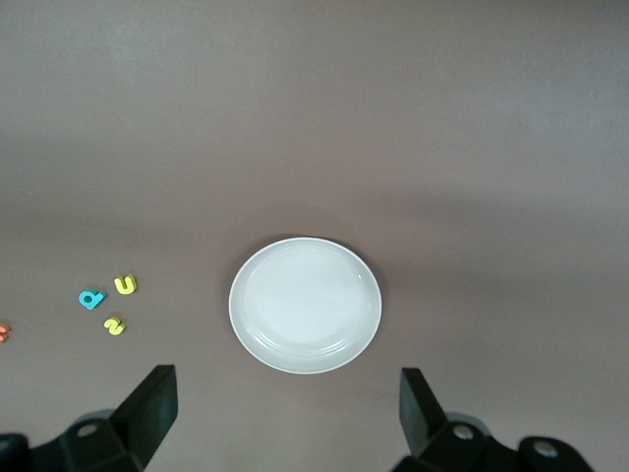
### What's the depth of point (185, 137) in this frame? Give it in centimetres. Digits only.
45.3

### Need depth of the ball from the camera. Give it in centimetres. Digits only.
Ball not visible.

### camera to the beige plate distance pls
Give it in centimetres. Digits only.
51.5

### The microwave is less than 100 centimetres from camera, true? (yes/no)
Not found.

